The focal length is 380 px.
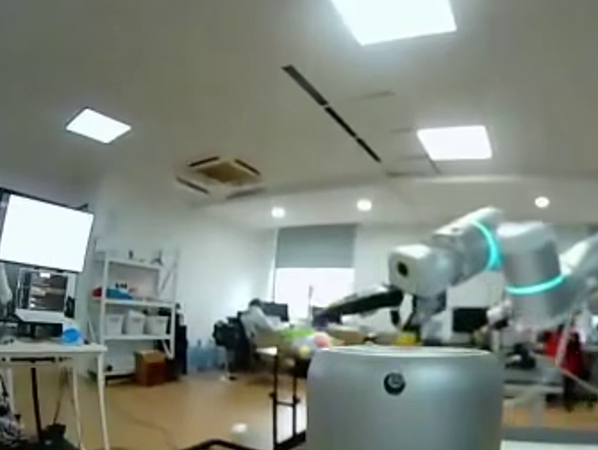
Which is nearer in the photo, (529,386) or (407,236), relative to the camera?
(529,386)

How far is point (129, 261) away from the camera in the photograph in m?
4.458

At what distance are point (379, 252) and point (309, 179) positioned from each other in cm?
150.3

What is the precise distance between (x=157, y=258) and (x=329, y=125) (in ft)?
9.995

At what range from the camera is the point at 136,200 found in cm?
490.7

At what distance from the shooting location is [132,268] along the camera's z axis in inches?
186.76

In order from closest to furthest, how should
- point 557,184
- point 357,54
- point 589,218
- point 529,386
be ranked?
point 529,386 → point 357,54 → point 557,184 → point 589,218

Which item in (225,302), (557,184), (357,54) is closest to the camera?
(357,54)

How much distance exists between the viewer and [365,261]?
5.325 meters

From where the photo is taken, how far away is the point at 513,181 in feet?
11.982

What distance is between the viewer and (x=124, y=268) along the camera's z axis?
4643 mm

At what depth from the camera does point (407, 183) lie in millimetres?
4230

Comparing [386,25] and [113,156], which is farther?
[113,156]

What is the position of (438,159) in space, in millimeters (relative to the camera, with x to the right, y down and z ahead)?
(1383, -702, 3668)

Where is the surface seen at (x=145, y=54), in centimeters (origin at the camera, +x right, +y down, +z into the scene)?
(-119.8, -126.4, 243.3)

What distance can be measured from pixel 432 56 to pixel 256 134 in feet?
6.243

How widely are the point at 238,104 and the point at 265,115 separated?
0.276 meters

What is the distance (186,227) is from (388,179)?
2934 mm

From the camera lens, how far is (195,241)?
5.459 meters

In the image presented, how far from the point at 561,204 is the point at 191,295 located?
513.4 cm

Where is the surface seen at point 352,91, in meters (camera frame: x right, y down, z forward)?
(0.360, -1.044, 2.820)

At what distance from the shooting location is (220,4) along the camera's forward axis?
200.0cm
